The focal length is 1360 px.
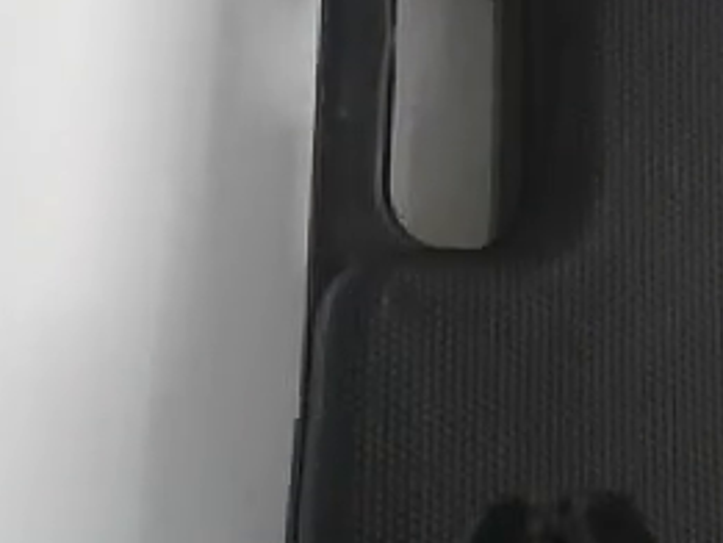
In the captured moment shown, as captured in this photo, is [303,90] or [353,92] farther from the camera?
[303,90]

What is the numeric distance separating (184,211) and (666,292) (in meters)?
0.105

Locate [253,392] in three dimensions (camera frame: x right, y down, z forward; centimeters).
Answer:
(-2.2, 2.5, 28.4)

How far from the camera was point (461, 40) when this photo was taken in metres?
0.302

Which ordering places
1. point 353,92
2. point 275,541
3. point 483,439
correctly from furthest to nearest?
point 275,541 > point 353,92 > point 483,439

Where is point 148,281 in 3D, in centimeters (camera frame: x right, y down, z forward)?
(-4.3, 0.2, 28.6)

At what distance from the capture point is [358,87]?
25.7cm

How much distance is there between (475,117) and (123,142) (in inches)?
2.91

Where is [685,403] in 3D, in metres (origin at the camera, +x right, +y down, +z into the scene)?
(0.057, 0.023, 0.235)

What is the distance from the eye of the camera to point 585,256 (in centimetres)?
23.9

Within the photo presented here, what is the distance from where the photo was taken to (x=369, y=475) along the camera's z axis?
0.228m

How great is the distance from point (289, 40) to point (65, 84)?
47 millimetres

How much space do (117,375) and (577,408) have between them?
98mm

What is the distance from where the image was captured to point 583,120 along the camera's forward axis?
246mm

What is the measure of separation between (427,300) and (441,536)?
1.57 inches

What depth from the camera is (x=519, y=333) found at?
0.770ft

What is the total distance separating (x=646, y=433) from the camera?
23.3cm

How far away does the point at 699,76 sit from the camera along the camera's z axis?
249mm

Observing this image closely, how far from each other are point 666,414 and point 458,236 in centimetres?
7.4

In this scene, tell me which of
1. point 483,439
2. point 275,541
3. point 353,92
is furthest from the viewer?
point 275,541

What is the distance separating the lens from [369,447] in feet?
0.750

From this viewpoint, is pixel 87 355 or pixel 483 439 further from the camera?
pixel 87 355

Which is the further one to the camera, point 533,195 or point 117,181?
point 117,181
